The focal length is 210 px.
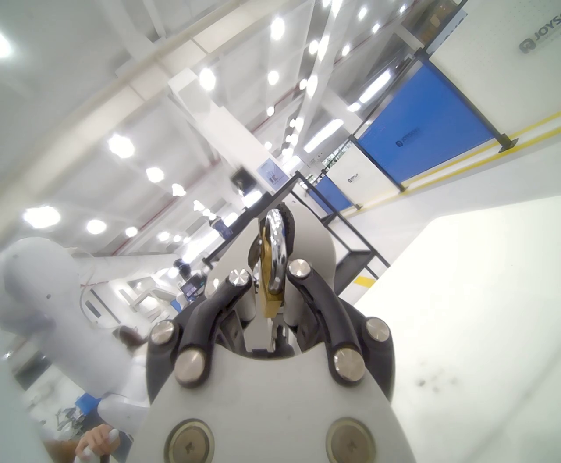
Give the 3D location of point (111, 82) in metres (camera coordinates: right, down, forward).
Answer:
(-2.935, -2.370, 3.406)

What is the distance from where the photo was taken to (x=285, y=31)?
14.848ft

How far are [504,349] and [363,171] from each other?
3.165m

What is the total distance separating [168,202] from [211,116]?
10.883 ft

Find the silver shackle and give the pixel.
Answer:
(277, 255)

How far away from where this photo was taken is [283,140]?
722.9 centimetres

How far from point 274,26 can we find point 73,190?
528.2cm

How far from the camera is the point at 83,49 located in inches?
107.57

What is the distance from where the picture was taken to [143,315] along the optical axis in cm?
651.6

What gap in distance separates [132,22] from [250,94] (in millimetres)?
2819

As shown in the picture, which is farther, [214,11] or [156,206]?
[156,206]

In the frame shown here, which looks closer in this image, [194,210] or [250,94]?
[250,94]

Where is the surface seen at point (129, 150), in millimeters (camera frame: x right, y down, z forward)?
(-3114, -1428, 4202)

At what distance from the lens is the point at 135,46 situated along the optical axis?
3.196 meters

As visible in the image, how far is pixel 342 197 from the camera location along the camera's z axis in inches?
157.03

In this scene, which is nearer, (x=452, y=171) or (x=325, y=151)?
(x=452, y=171)

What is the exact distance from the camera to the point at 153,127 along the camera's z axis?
4.275 m

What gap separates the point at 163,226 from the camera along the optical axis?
22.471ft
